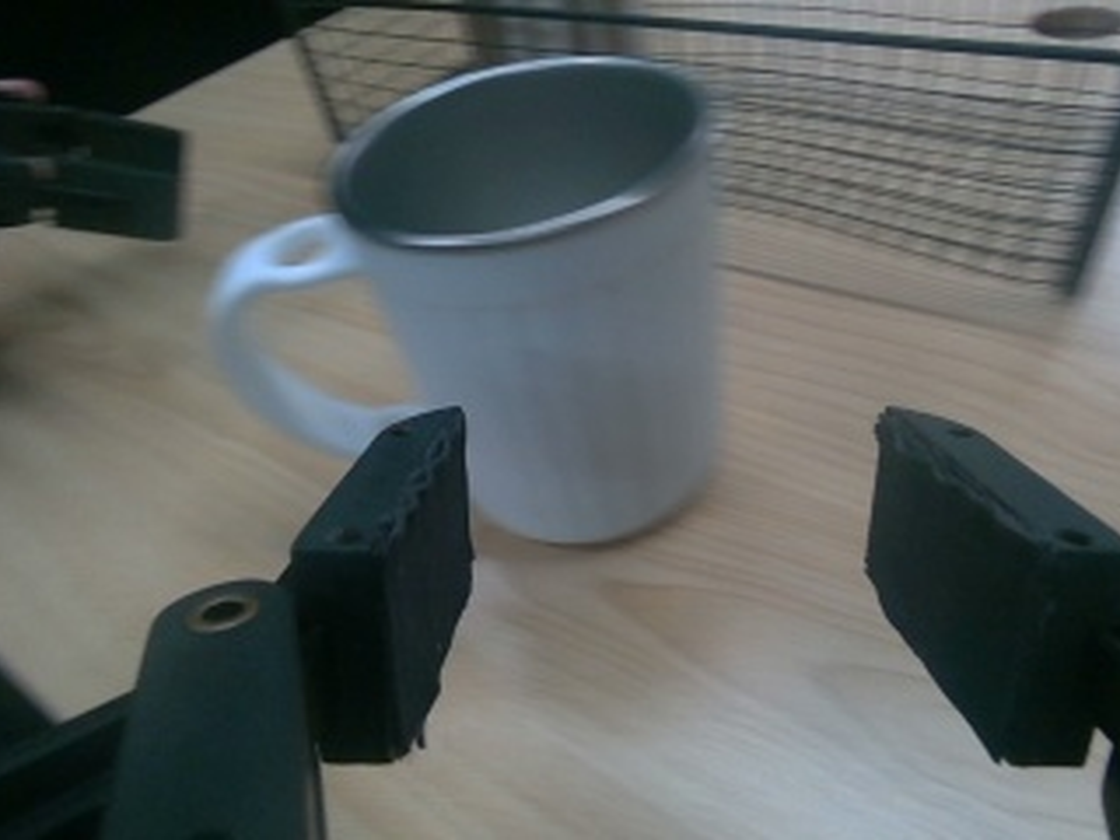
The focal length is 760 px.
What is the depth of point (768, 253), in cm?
29.7
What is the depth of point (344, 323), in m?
0.308
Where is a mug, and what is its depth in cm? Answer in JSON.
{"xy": [554, 351], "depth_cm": 15.4}
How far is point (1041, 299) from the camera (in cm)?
25.5
